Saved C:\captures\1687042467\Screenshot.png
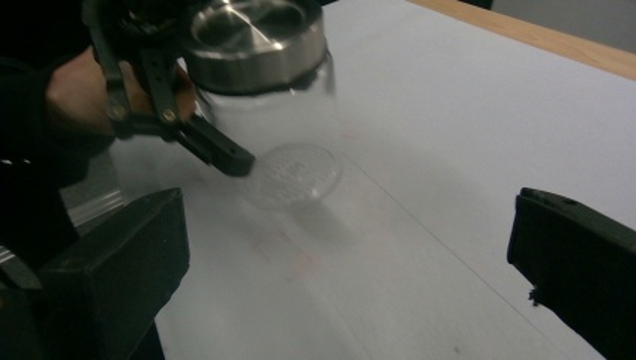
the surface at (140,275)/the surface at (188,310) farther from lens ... The surface at (188,310)
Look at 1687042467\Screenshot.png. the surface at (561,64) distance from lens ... 0.38 metres
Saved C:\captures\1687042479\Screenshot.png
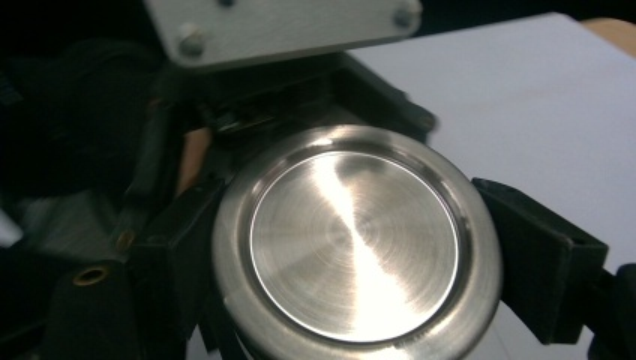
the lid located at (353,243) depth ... 0.08 metres
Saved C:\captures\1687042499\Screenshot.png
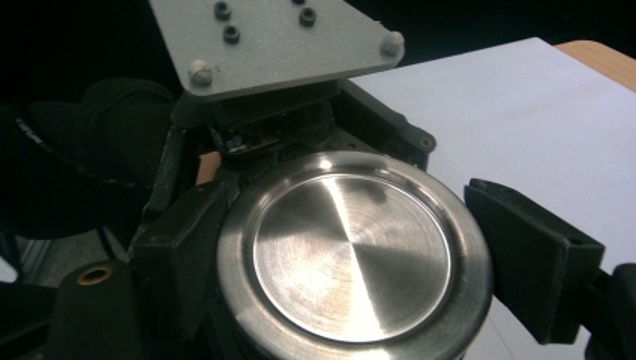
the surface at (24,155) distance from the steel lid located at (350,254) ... 0.29 metres
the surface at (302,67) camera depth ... 0.08 metres
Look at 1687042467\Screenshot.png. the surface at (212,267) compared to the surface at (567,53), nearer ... The surface at (212,267)
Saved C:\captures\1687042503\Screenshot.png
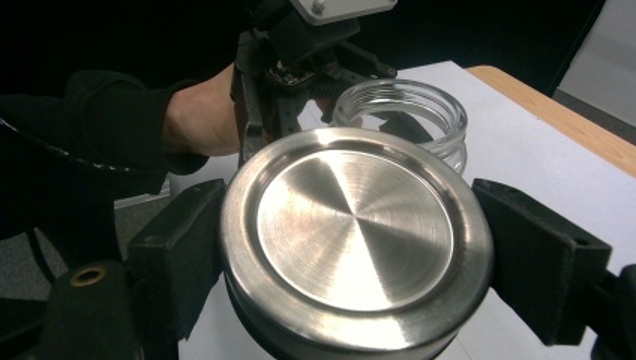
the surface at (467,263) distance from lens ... 0.07 metres
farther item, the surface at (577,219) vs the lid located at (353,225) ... The surface at (577,219)
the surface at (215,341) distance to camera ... 0.25 metres
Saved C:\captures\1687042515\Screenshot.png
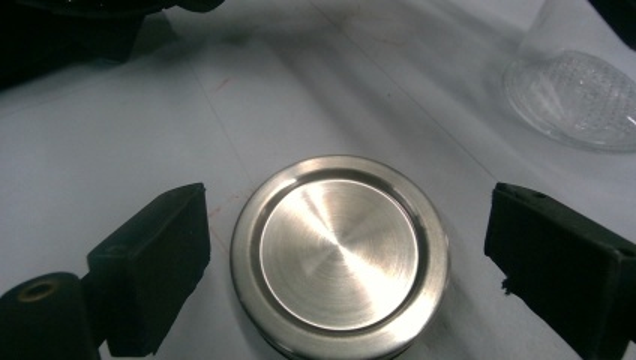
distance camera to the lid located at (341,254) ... 0.11 metres
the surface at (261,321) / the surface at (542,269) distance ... 0.07 metres
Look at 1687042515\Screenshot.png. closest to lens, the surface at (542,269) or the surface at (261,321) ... The surface at (542,269)
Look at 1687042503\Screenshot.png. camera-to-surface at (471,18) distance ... 1.15 metres
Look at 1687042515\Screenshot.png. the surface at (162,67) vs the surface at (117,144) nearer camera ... The surface at (117,144)
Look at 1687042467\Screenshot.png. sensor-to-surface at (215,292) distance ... 0.24 metres
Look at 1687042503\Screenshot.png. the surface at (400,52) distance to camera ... 1.08 metres
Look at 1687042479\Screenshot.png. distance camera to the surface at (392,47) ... 0.43 metres
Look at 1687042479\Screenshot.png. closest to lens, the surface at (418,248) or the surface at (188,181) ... The surface at (418,248)
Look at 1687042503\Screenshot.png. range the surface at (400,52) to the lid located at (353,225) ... 1.13 metres
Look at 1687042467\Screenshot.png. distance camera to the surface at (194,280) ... 0.24 metres
